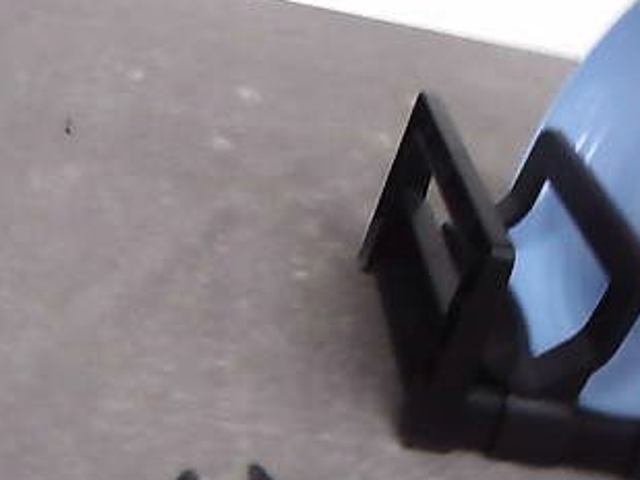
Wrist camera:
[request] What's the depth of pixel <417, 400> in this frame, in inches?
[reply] Maybe 12.6 inches.
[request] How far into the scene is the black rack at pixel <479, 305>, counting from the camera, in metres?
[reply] Its depth is about 0.295 metres.
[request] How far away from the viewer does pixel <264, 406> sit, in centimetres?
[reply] The depth is 31.6 centimetres.
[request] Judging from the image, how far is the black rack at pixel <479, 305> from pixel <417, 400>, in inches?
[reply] Around 1.8 inches, point to point.
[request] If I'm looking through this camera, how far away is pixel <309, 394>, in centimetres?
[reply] 32.9 centimetres.
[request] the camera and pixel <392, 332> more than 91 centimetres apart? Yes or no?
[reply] no
